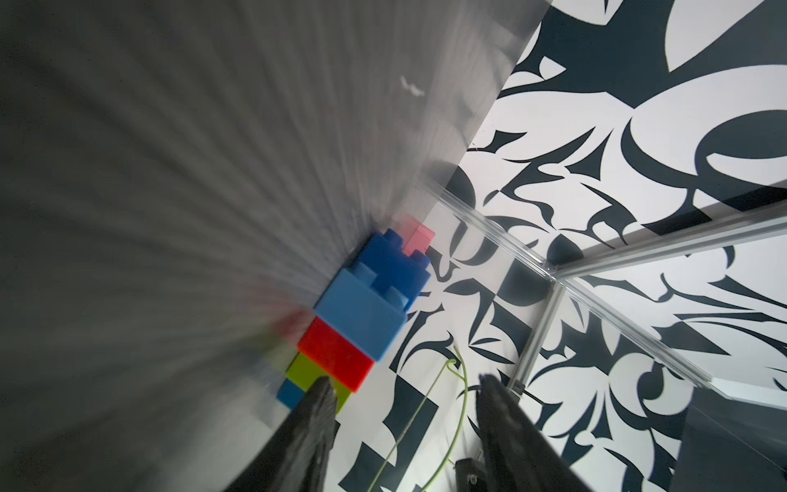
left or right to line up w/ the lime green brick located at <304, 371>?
left
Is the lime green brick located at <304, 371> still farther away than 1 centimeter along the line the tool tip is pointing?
Yes.
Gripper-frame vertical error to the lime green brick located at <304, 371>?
Down 0.021 m.
